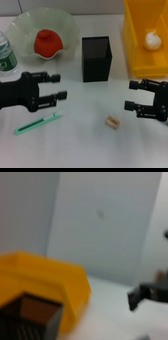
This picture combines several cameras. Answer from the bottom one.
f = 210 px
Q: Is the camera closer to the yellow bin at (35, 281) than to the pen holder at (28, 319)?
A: nope
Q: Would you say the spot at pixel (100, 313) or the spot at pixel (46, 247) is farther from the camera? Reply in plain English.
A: The spot at pixel (46, 247) lies farther out.
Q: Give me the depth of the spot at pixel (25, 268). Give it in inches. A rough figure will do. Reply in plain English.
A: The depth is 21 inches.
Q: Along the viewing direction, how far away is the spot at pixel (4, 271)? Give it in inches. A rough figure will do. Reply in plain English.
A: Estimated at 16 inches.
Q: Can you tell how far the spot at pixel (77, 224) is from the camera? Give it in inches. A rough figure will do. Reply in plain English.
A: Approximately 35 inches.
